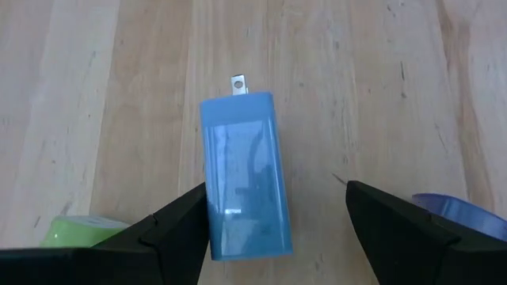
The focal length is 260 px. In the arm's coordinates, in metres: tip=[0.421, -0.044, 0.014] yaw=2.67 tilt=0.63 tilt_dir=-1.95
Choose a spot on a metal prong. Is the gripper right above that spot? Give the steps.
Metal prong: at (238, 83)
Where the gripper would land: (279, 190)
Offset right in the picture ≈ -0.020 m
Offset up in the picture ≈ 0.058 m
Picture right, in the arm's axes = (cos(yaw), sin(yaw)) = (cos(2.67), sin(2.67)) = (-0.891, 0.454)
Picture up, in the arm's axes = (-sin(yaw), cos(yaw)) = (-0.454, -0.891)
Move = offset right * picture right + offset up * picture up = -0.020 * (-0.891, 0.454) + 0.058 * (-0.454, -0.891) = (-0.009, -0.061) m
Target = tip + move = (0.421, -0.044) + (-0.009, -0.061) = (0.412, -0.105) m
Length of the move = sqrt((-0.009)^2 + (-0.061)^2) = 0.062 m
Lined up (within 0.02 m)? 0.062 >= 0.02, so no
